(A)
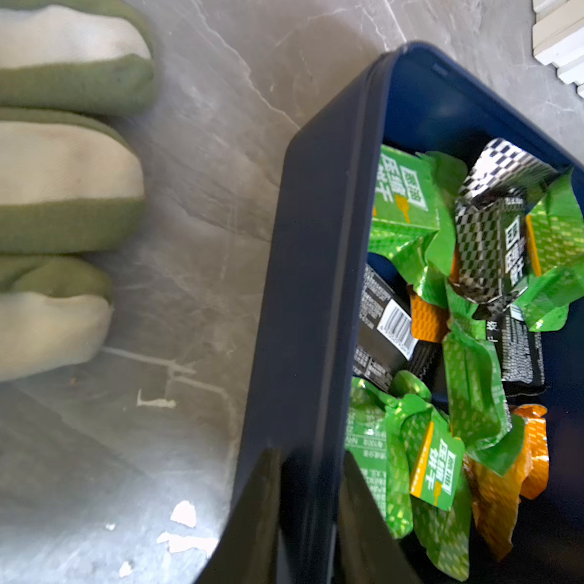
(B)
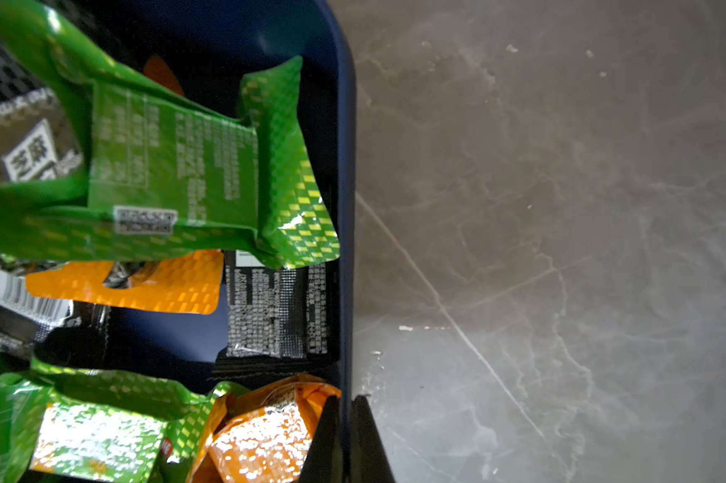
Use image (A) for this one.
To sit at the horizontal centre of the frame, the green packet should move left.
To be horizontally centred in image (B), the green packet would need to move right.
